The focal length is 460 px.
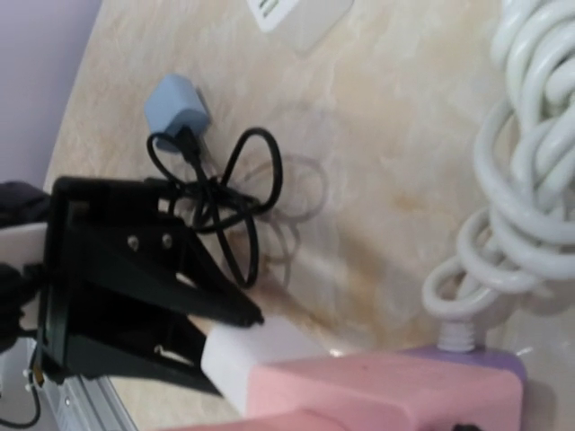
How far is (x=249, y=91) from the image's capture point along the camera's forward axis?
0.297m

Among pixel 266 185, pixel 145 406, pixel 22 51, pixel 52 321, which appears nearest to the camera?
pixel 52 321

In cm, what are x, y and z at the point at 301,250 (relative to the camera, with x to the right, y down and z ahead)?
(1.0, 1.8, 24.5)

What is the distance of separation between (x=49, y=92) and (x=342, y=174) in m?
0.554

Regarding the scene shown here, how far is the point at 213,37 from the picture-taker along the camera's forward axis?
34.1 cm

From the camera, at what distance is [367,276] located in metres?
0.212

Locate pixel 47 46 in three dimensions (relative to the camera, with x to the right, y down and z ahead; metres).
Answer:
(-0.335, -0.241, 0.585)

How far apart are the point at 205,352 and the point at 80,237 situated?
0.071m

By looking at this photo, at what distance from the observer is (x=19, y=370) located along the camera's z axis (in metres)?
0.594

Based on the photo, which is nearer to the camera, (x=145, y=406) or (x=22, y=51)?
(x=145, y=406)

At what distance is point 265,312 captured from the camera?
257 millimetres

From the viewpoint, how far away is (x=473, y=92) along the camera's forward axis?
18.6 centimetres

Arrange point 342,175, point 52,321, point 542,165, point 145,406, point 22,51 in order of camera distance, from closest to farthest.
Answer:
point 542,165 < point 52,321 < point 342,175 < point 145,406 < point 22,51

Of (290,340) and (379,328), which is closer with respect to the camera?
(290,340)

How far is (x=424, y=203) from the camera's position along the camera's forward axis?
19.6cm

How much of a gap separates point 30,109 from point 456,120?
617 millimetres

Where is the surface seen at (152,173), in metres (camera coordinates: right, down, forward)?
(-0.110, -0.035, 0.377)

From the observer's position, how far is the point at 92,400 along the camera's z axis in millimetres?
406

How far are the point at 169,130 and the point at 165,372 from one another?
7.46 inches

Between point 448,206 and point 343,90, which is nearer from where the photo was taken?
point 448,206

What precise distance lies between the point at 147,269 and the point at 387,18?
0.171m

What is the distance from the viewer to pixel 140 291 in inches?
6.99

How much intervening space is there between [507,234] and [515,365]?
0.057 metres
